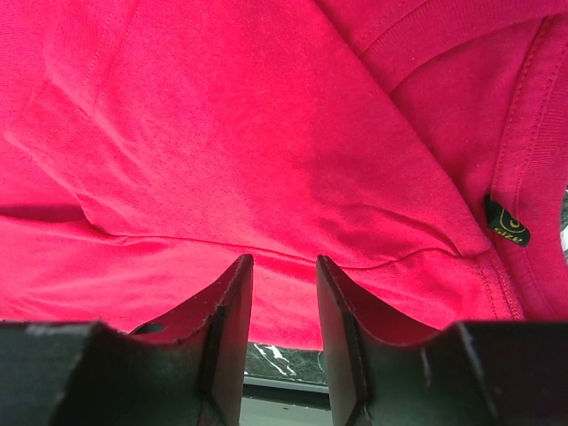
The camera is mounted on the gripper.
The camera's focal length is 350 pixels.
(1) After a horizontal flip (left swapped with right), which half of the image would the dark tag @ [501, 222] be in, left or right? Format: JSON
Solution: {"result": "left"}
(2) As the wrist camera sees it, which direction, right or left, takes the gripper away from contact with the dark tag @ [501, 222]? Format: JSON
Solution: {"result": "left"}
